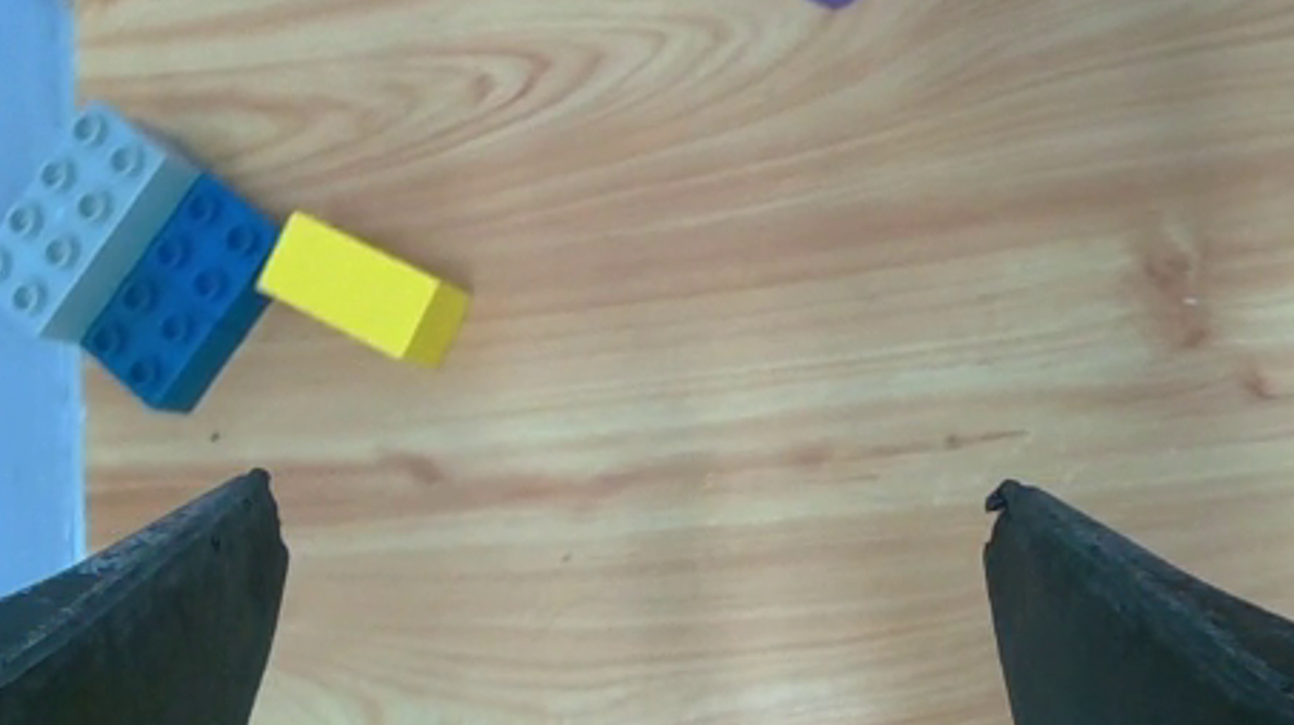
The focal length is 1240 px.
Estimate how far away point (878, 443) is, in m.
0.330
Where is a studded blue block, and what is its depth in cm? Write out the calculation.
Position in the image: (181, 315)
Edges: (128, 383), (256, 211)
Apparent span = sqrt((256 - 128)^2 + (383 - 211)^2) = 214 px
Actual span: about 6.2 cm
Distance from the camera = focal length * actual span / apparent span = 1240 * 6.2 / 214 = 35.9 cm
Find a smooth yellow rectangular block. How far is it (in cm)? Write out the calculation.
Position in the image: (332, 278)
Edges: (275, 249), (452, 335)
Apparent span = sqrt((452 - 275)^2 + (335 - 249)^2) = 197 px
Actual span: about 5.5 cm
Distance from the camera = focal length * actual span / apparent span = 1240 * 5.5 / 197 = 34.6 cm
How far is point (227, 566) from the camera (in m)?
0.129
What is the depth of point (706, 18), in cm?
35.5
